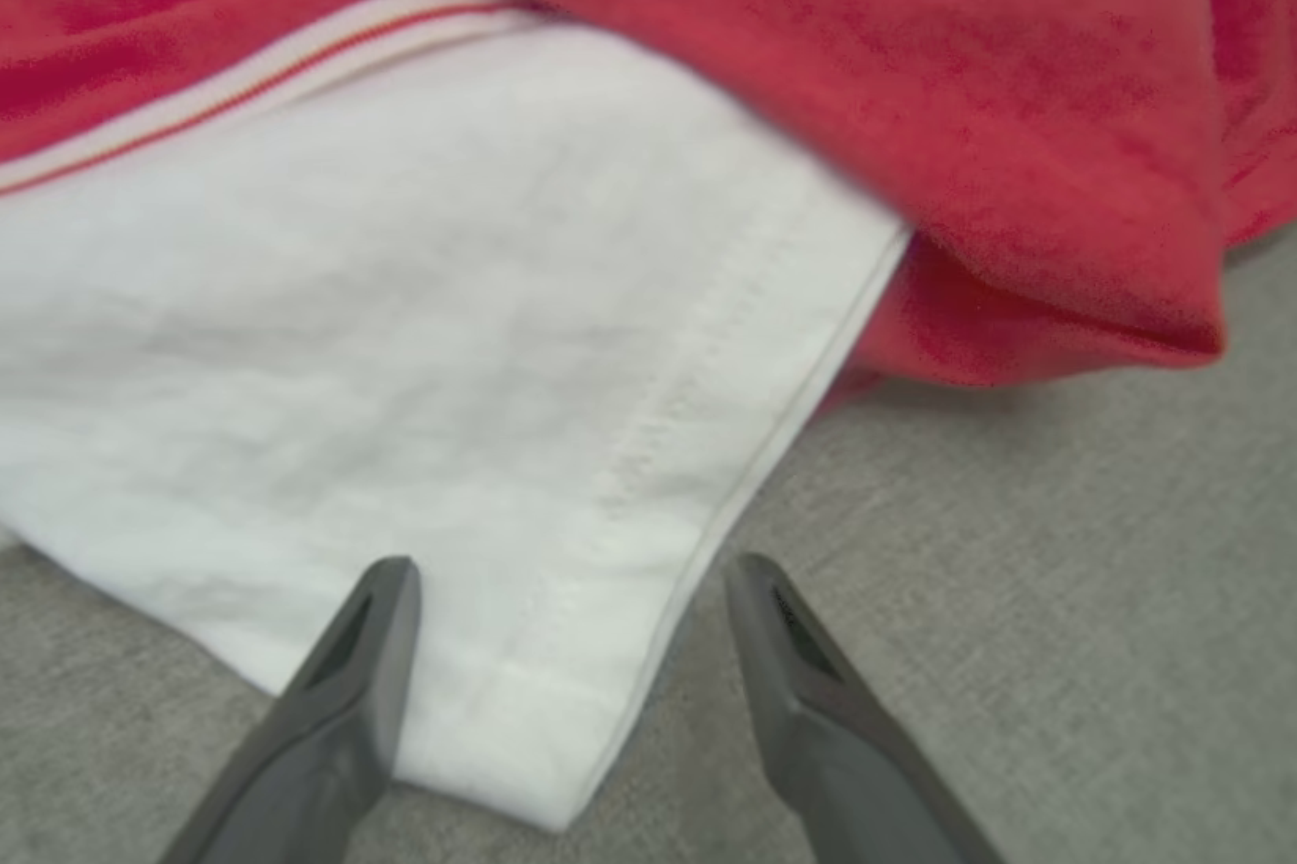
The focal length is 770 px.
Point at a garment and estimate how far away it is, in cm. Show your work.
Pixel: (372, 317)
Opposite edges: (122, 602), (448, 47)
Apparent size = sqrt((448 - 122)^2 + (602 - 47)^2) = 644 px
Physical size: about 9.3 cm
Depth = focal length * physical size / apparent size = 770 * 9.3 / 644 = 11.1 cm
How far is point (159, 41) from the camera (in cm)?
11.2
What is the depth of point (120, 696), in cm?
10.6
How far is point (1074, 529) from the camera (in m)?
0.147
